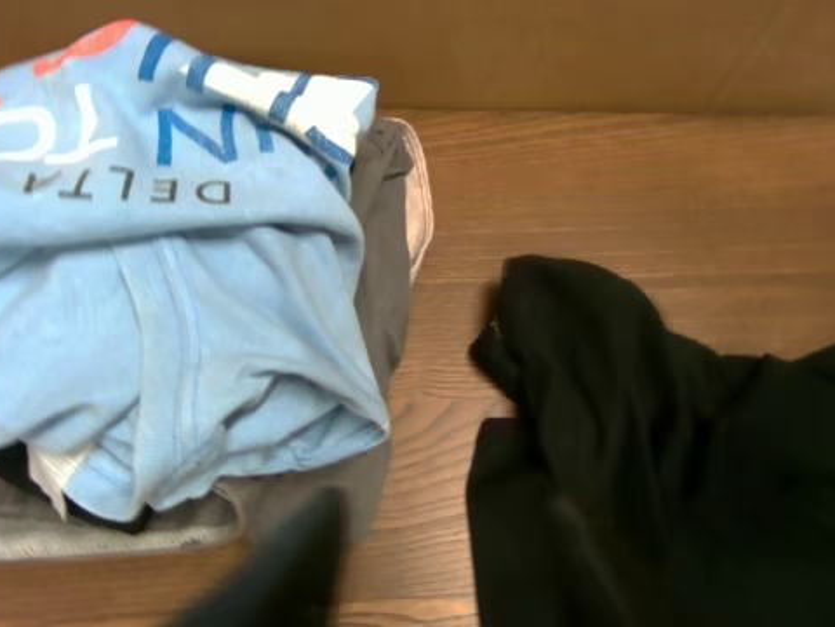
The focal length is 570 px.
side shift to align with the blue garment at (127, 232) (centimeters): left by 11.8
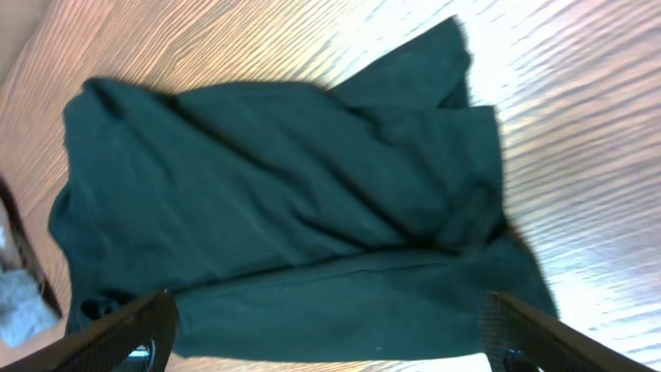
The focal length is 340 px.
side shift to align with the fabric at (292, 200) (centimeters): left by 3.4
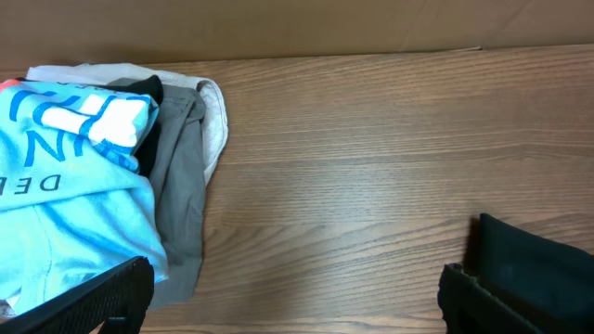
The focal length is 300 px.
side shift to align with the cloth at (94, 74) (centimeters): left by 26.5
